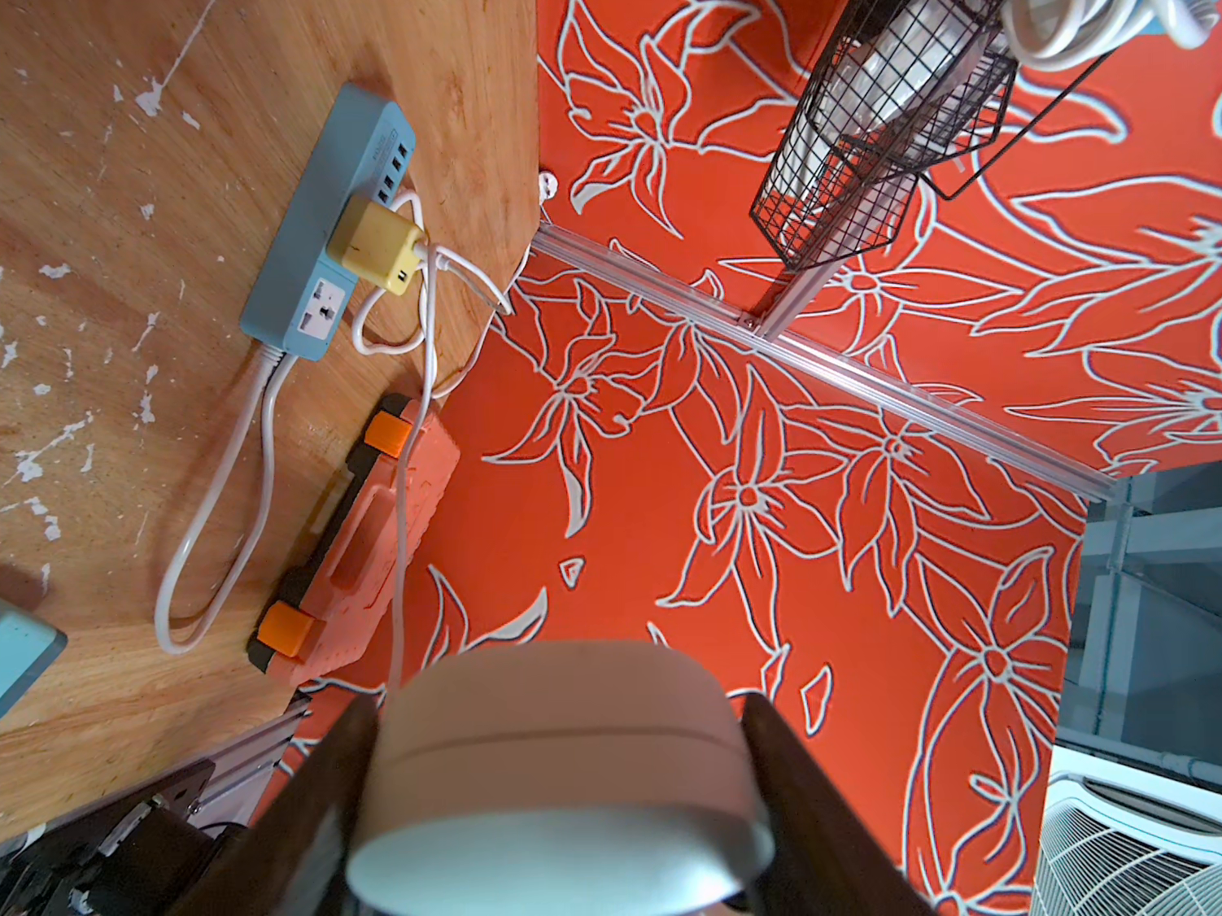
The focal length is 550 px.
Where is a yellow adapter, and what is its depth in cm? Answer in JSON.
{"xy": [371, 242], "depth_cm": 32.3}
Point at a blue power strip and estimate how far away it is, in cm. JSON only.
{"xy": [360, 158], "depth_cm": 32.9}
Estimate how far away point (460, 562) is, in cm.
79.7
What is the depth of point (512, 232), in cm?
75.0
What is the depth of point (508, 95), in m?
0.562
